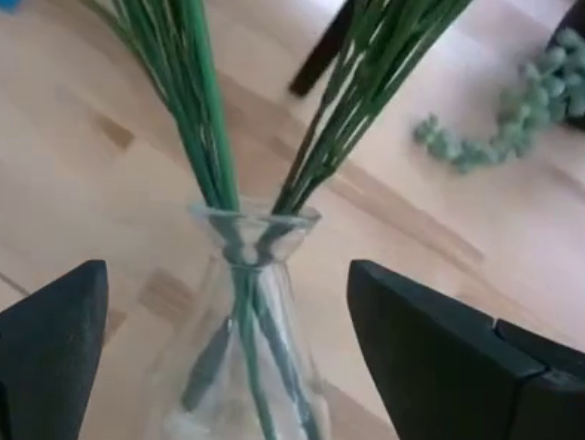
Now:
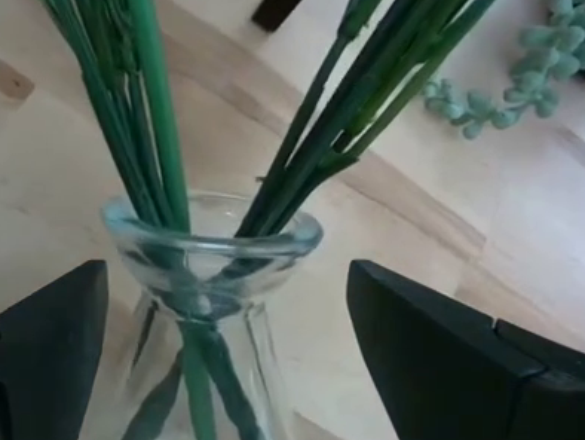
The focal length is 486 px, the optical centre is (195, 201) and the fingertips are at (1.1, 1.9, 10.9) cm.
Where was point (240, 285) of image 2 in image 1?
[272, 244]
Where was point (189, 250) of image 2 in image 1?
[239, 221]
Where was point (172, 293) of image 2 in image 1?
[228, 248]
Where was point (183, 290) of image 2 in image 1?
[235, 247]
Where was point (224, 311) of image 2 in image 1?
[262, 261]
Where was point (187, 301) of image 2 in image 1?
[238, 254]
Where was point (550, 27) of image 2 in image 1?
[525, 87]
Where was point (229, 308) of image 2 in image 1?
[265, 259]
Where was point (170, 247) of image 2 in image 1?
[227, 219]
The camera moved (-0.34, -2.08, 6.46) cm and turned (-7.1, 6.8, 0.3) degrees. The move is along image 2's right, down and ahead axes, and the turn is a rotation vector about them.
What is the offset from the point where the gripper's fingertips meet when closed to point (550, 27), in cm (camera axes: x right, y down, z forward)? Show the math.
Same point in image 1: (525, 87)
Lens distortion: small
Without the rotation = (525, 87) rotated by (7.1, -6.8, -0.3) degrees = (456, 30)
Disparity in x = 456 - 550 = -94 px
Pixels from centre = 456 - 195 = 261 px
Depth = (focal length * move right - pixels from centre * move ahead) / disparity = (486 * (-0.34) - 261 * 6.46) / (-94) = (-165.24 - 1686.06) / (-94) = -1851.3 / (-94) = 19.7 cm
Right of the camera ≈ 14.6 cm
Down from the camera ≈ -7.2 cm
From the fingertips = (right, down, depth) - fingertips = (14.6, -7.2, 19.7) - (1.1, 1.9, 10.9) = (13.5, -9.1, 8.8) cm
Between the fingers? no
